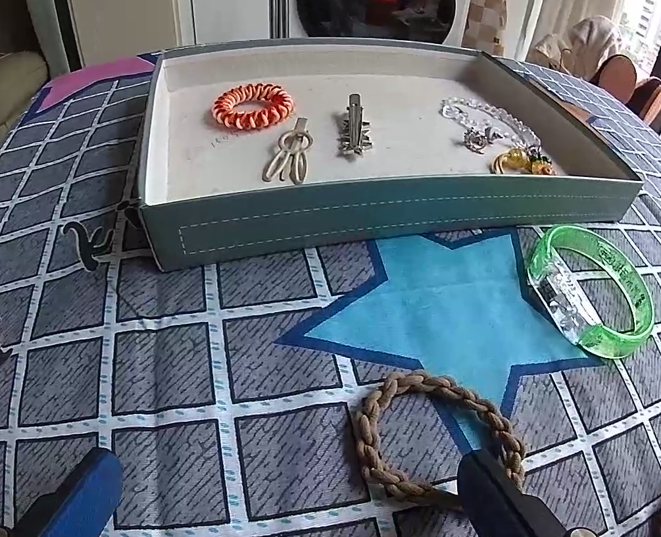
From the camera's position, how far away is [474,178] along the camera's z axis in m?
0.167

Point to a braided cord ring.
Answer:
(436,438)

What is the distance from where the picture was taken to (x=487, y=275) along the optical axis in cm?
17.7

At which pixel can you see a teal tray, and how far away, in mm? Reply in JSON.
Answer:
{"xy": [383, 211], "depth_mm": 170}

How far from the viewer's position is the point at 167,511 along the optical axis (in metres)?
0.098

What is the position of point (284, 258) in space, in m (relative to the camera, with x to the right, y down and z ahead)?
(-0.019, -0.004, 0.172)

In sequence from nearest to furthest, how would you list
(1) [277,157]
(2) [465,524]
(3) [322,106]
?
(2) [465,524]
(1) [277,157]
(3) [322,106]

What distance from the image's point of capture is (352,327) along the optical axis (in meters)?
0.151

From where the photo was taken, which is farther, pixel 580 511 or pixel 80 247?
pixel 80 247

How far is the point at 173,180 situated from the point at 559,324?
20.3 centimetres

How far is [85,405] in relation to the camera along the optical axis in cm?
11.8

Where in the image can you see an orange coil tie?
[253, 107]

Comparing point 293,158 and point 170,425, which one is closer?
point 170,425

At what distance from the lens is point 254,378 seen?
0.133 m

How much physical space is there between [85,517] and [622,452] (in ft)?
0.616

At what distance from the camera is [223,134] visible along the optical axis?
0.235m

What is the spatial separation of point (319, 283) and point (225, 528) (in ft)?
0.324

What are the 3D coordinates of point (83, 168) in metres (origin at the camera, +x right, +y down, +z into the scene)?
(-0.151, -0.069, 0.217)

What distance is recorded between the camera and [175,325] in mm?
143

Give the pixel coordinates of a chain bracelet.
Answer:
(489, 119)

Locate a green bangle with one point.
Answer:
[590,293]

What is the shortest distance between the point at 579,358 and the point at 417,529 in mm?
104
